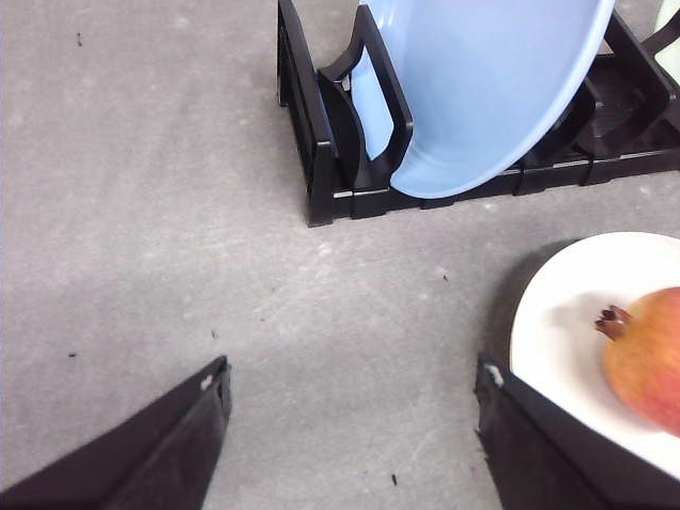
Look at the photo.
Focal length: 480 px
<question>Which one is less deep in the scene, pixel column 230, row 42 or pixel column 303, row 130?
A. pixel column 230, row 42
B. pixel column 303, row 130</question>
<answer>B.</answer>
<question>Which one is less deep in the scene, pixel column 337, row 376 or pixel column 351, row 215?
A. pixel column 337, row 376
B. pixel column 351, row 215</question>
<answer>A.</answer>
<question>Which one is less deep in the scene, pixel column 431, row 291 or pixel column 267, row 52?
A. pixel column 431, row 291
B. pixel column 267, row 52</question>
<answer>A.</answer>
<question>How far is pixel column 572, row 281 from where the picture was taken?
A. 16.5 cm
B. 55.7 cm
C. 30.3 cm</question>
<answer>C.</answer>
